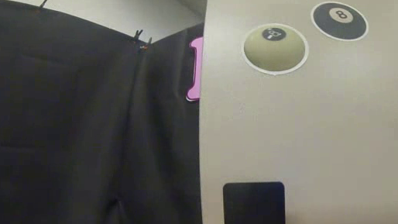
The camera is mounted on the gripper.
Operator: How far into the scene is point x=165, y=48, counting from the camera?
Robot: Approximately 120.3 cm
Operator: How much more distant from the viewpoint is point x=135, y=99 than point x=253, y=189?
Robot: Approximately 102.7 cm
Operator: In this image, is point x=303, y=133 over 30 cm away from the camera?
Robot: No
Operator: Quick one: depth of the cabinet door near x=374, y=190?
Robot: Approximately 12.9 cm
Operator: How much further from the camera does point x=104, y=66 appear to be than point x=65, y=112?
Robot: Approximately 23.4 cm
